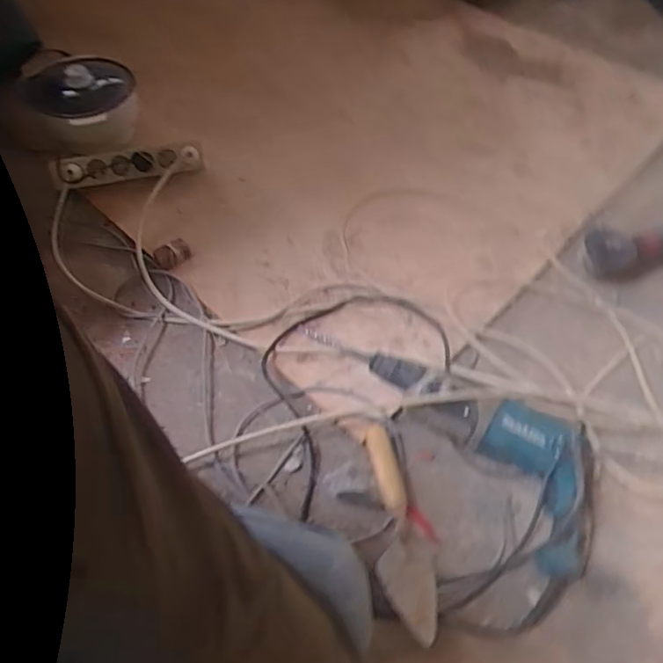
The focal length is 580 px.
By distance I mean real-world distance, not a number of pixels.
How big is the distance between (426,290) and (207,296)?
0.380m

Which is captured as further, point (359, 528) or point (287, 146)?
point (287, 146)

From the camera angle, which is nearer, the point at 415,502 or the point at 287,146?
the point at 415,502

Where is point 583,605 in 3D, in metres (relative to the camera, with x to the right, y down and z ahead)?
(0.321, 0.349, 0.737)

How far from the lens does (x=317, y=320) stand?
95.1 centimetres

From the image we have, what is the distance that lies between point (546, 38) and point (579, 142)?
1.199 ft

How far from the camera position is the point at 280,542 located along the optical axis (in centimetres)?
50.1

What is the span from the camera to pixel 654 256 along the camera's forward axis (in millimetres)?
1055

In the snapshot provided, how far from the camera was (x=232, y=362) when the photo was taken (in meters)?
0.911

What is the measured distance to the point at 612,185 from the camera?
1.146 meters

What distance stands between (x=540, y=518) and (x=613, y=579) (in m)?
0.118

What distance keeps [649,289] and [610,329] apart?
12.9cm

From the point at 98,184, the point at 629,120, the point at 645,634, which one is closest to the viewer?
the point at 645,634

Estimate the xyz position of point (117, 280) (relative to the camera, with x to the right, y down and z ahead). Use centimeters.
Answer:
(-36.7, -8.8, 99.0)

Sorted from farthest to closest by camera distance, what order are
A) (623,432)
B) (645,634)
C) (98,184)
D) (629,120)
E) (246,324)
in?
1. (629,120)
2. (98,184)
3. (246,324)
4. (623,432)
5. (645,634)

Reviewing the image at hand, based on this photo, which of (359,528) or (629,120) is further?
(629,120)

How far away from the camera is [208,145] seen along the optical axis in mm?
1373

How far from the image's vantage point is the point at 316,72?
154.7cm

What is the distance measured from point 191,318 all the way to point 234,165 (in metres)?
0.575

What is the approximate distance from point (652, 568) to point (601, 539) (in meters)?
0.072

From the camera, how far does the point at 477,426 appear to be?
801 mm

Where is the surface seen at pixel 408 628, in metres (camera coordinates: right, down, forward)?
(0.094, 0.362, 0.706)

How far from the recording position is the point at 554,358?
906mm
